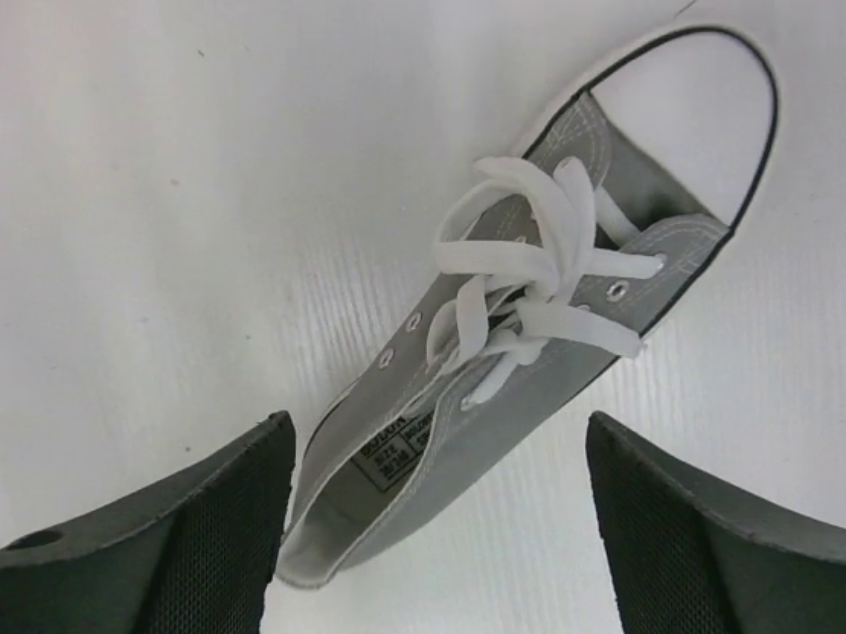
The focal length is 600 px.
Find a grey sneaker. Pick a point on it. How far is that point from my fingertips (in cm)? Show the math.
Where the fingertips would meet: at (437, 425), depth ≈ 14.9 cm
Grey sneaker: at (589, 232), depth ≈ 19.0 cm
Ahead = object depth - fingertip depth = 19.0 - 14.9 = 4.1 cm
Right of the fingertips ≈ 4.8 cm
Down from the fingertips ≈ -5.6 cm
Total distance = sqrt(ahead^2 + right^2 + down^2) = sqrt(4.1^2 + 4.8^2 + (-5.6)^2) = 8.4 cm
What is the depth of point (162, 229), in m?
0.272
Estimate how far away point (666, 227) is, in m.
0.204
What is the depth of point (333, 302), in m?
0.269
